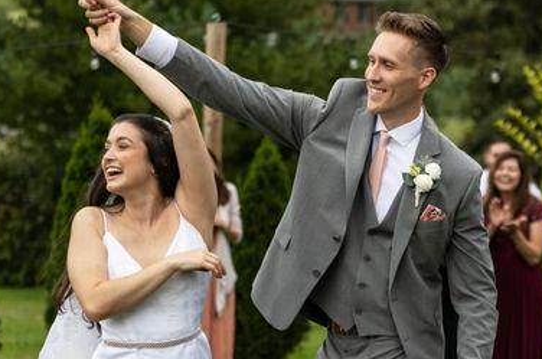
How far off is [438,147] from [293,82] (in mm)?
19289

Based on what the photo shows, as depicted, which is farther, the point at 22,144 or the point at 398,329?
the point at 22,144

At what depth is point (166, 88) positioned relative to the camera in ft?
16.0

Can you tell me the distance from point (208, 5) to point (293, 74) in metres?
1.72

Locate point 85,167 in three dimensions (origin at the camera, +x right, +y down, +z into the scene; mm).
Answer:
(-1550, -96, 12967)

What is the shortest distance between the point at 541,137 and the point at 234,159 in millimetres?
10880

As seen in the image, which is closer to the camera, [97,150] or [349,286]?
[349,286]

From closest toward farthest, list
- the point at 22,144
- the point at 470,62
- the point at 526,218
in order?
the point at 526,218 < the point at 22,144 < the point at 470,62

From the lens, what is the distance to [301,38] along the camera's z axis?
2521 centimetres

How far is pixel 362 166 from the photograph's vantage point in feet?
16.1

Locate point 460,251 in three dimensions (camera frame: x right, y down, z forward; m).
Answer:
(0.61, 0.23, 5.00)

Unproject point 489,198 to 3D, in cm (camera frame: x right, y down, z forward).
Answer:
(147, 13, 1040)

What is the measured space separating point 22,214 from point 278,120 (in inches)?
904

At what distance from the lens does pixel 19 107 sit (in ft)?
81.9

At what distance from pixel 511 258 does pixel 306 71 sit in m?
13.9

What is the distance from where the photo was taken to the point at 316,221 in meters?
4.96

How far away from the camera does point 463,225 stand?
16.4ft

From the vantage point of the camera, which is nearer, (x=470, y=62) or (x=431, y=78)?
(x=431, y=78)

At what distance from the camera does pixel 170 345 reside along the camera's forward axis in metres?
5.03

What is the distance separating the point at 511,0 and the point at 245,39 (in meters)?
15.4

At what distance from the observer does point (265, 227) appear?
13944 mm

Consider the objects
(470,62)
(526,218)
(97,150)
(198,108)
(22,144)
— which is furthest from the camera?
(470,62)

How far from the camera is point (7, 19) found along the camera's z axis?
25339mm
